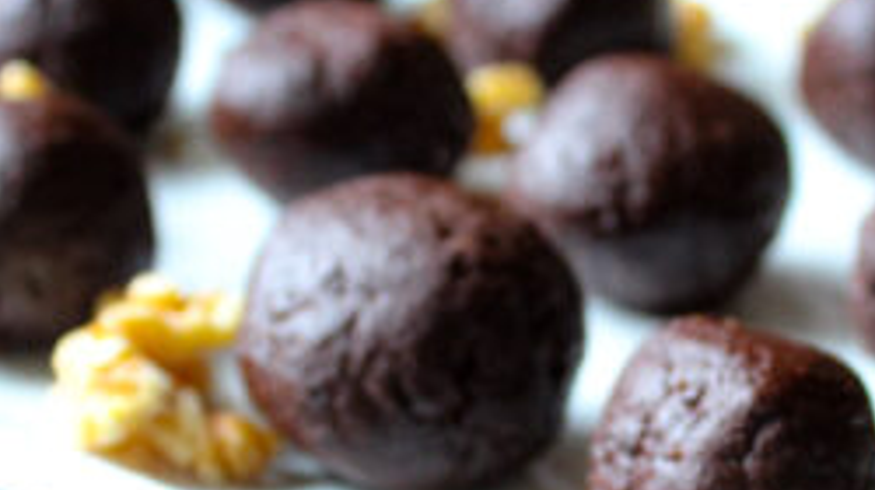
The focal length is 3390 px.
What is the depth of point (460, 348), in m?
0.324
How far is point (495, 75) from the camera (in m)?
0.417
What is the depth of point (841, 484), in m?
0.303
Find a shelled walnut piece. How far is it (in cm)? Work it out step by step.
Location: (159, 386)
Opposite edges: (96, 309), (250, 481)
Size in pixels = √((250 - 96)² + (481 - 309)²) = 231 px
Actual size ≈ 2.3 cm
Depth = focal length · actual size / size in pixels = 3390 · 2.3 / 231 = 33.8 cm
